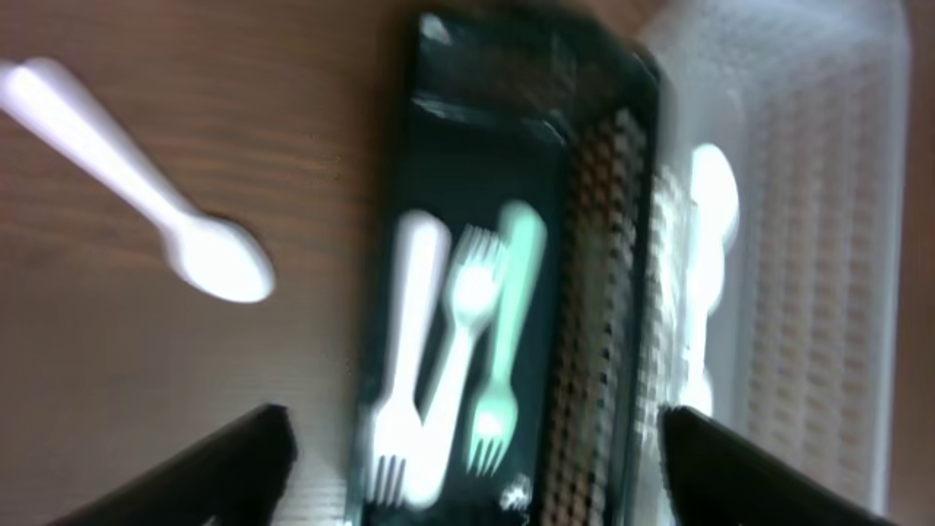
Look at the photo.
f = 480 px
(1) Looking at this frame, how far are the fingertips from the white fork near (424,235)?
Solution: Approximately 18.8 cm.
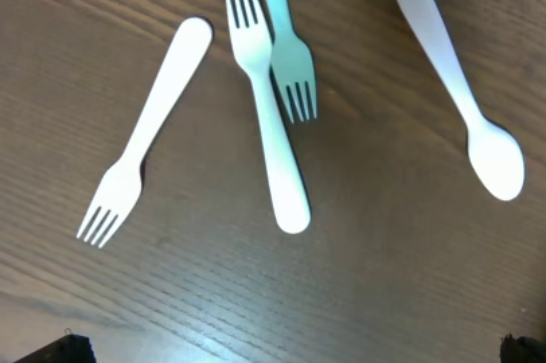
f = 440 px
(2) Looking at this frame, how far are the fingertips from the white fork near (116,198)?
Solution: Approximately 22.4 cm.
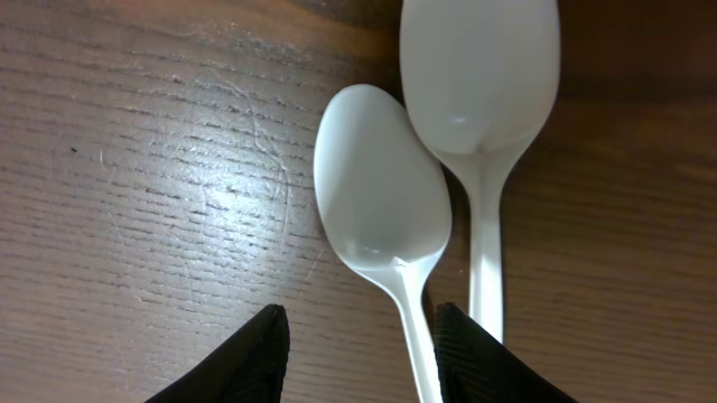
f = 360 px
(3) Looking at this frame, how far are the fingertips from the spoon near (379,180)?
Solution: Approximately 4.1 cm.
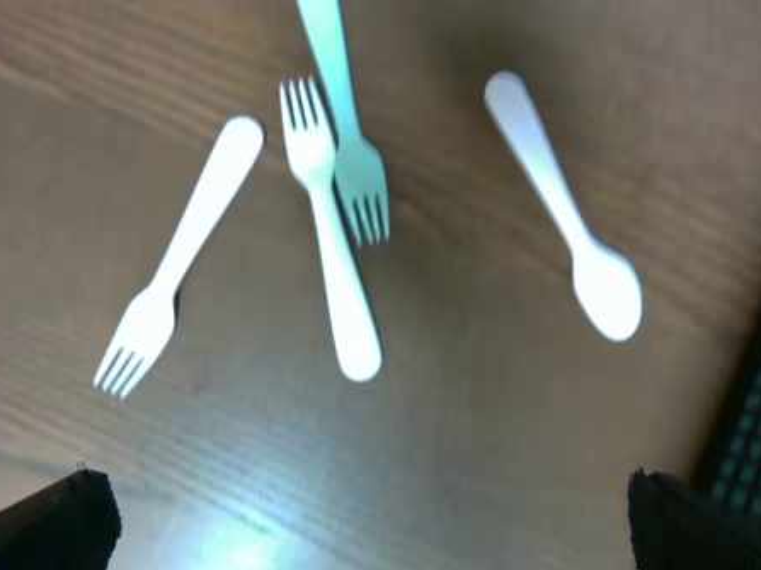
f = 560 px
(4) Looking at this frame, how far are the fingertips from the white spoon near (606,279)?
Solution: Approximately 24.7 cm.
